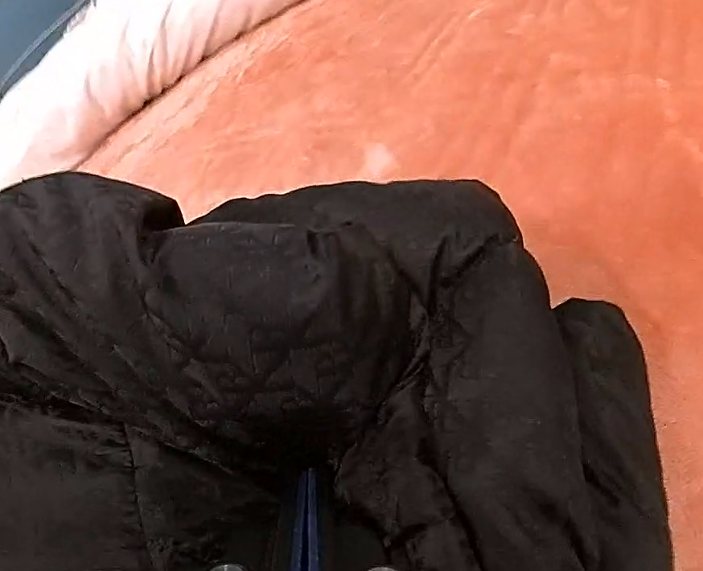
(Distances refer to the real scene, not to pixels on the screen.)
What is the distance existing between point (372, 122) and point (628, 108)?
16.2 centimetres

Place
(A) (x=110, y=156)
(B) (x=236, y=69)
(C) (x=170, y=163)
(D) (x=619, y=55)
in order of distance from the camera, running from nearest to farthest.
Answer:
(D) (x=619, y=55), (C) (x=170, y=163), (B) (x=236, y=69), (A) (x=110, y=156)

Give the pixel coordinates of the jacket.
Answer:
(195, 348)

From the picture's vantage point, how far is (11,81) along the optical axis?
4.771ft

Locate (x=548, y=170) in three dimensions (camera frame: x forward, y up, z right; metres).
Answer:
(0.207, 0.054, 0.088)

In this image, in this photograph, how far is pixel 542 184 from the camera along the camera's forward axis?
20.3 cm

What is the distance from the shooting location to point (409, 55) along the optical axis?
1.171 feet

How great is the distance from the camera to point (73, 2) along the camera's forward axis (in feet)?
4.438

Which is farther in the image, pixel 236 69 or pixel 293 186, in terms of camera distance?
pixel 236 69

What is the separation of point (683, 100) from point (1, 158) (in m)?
1.134

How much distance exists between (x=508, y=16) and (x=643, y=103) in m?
0.168

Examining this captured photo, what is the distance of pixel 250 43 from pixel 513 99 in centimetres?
54.8

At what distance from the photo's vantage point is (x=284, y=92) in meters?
0.442

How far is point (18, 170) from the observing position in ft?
2.832

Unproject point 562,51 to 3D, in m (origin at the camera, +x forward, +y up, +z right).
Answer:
(0.261, 0.147, 0.130)

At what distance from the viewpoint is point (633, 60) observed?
0.740ft

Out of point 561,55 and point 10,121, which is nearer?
point 561,55

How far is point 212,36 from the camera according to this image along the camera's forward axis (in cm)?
73.7
